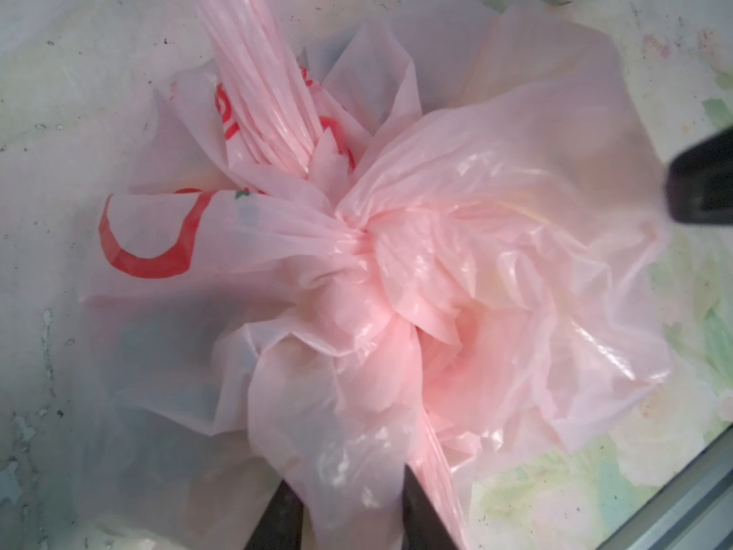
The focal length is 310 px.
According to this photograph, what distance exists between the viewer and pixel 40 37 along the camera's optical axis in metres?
0.169

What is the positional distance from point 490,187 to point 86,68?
22.8 centimetres

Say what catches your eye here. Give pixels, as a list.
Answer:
- plastic bag (512, 267)

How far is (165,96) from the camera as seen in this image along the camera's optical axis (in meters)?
0.178

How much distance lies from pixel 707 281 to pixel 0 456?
47.6cm

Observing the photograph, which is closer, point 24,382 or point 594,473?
point 24,382

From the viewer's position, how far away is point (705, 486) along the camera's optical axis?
0.228 m

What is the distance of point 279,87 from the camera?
0.429 feet

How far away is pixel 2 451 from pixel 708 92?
0.551 meters

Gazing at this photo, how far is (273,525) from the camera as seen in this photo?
0.066 meters

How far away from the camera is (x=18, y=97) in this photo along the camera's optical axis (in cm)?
16.2

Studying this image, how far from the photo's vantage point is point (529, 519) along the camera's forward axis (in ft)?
0.628

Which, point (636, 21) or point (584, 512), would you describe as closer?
point (584, 512)

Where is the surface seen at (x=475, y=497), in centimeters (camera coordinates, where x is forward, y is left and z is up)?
(18.4, -6.6, -12.7)

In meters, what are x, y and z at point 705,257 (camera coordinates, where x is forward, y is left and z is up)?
(0.267, -0.272, 0.012)

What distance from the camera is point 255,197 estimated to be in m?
0.096

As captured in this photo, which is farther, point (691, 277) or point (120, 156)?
point (691, 277)

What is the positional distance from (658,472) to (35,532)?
378 millimetres
